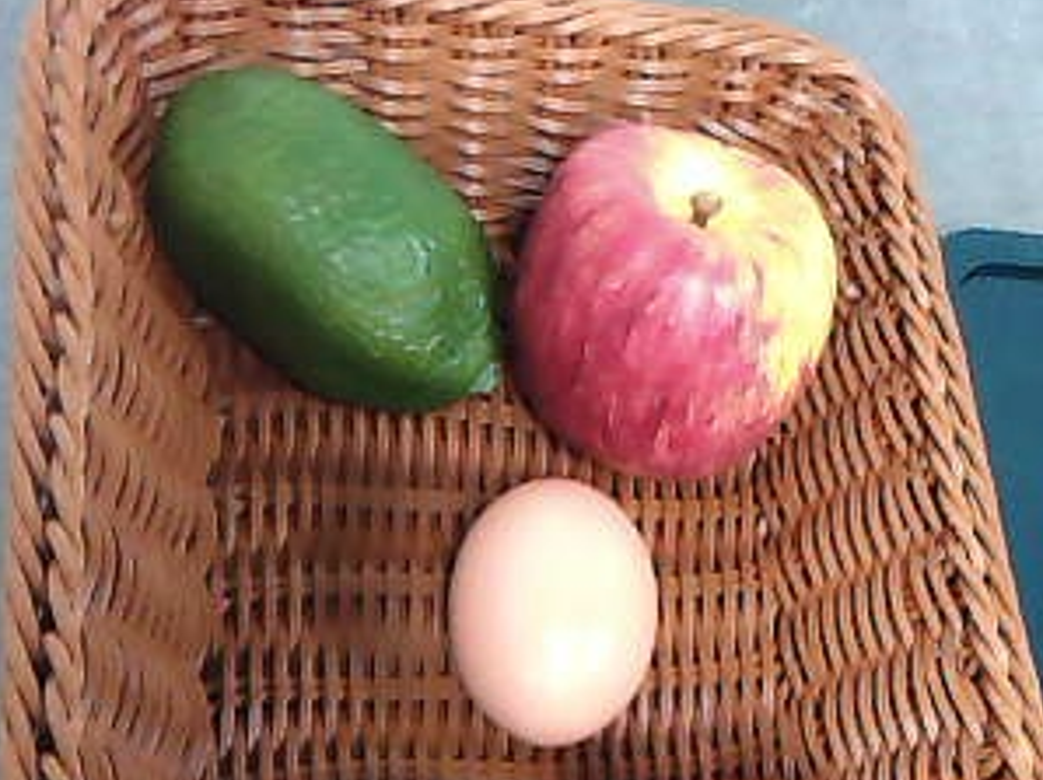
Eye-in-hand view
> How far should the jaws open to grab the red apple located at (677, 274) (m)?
Just about 0.067 m.
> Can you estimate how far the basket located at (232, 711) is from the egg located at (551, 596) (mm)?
Around 71 mm, point to point.
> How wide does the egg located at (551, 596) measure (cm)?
My estimate is 4.3 cm.
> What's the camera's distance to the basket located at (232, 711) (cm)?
Depth: 32.9 cm.
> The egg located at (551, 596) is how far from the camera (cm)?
32.3 cm, roughly.
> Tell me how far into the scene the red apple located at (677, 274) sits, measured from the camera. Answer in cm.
32.7 cm.
